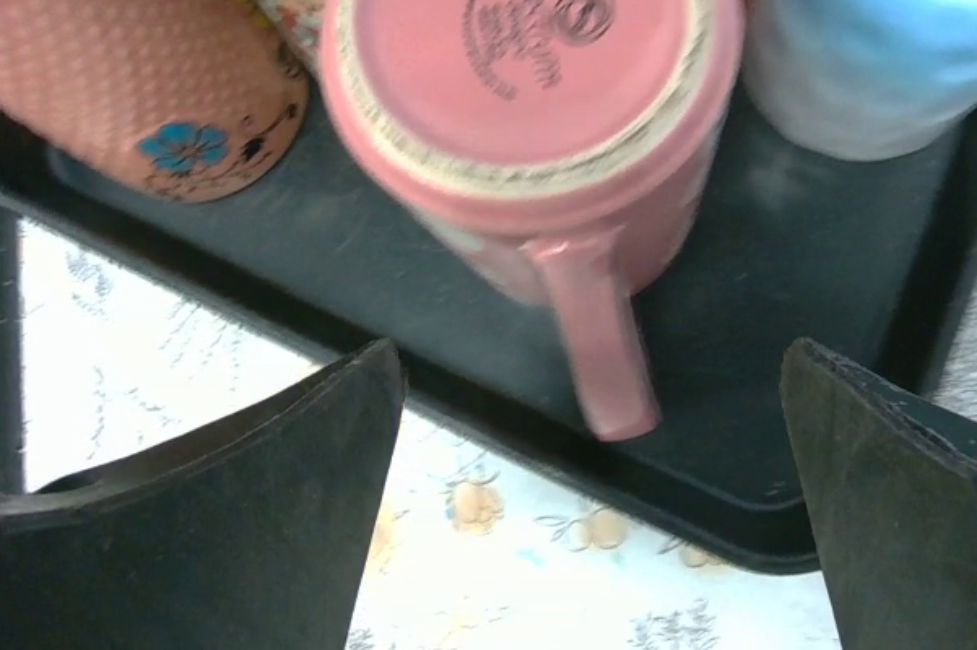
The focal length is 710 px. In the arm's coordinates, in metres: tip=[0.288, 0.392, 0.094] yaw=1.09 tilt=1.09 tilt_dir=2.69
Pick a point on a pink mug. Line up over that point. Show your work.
Pink mug: pixel (537, 23)
Spot straight below the gripper: (595, 361)
Error right in the picture: about -0.009 m
Error up in the picture: about 0.063 m
Picture right, in the arm's axes = (cos(yaw), sin(yaw)) = (cos(1.09), sin(1.09)) = (0.462, 0.887)
Picture up, in the arm's axes = (-sin(yaw), cos(yaw)) = (-0.887, 0.462)
Move = error right * picture right + error up * picture up = -0.009 * (0.462, 0.887) + 0.063 * (-0.887, 0.462) = (-0.060, 0.021) m
Goal = tip + move = (0.288, 0.392) + (-0.060, 0.021) = (0.228, 0.413) m
Distance to move = sqrt((-0.060)^2 + 0.021^2) = 0.064 m
Already lined up (within 0.02 m)? 0.064 >= 0.02, so no
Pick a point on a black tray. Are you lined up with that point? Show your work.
Black tray: pixel (833, 252)
Spot straight below the gripper: (595, 361)
Error right in the picture: about 0.077 m
Error up in the picture: about 0.042 m
Picture right, in the arm's axes = (cos(yaw), sin(yaw)) = (cos(1.09), sin(1.09)) = (0.462, 0.887)
Picture up, in the arm's axes = (-sin(yaw), cos(yaw)) = (-0.887, 0.462)
Move = error right * picture right + error up * picture up = 0.077 * (0.462, 0.887) + 0.042 * (-0.887, 0.462) = (-0.002, 0.088) m
Goal = tip + move = (0.288, 0.392) + (-0.002, 0.088) = (0.286, 0.480) m
Distance to move = sqrt((-0.002)^2 + 0.088^2) = 0.088 m
Lined up (within 0.02 m)? 0.088 >= 0.02, so no
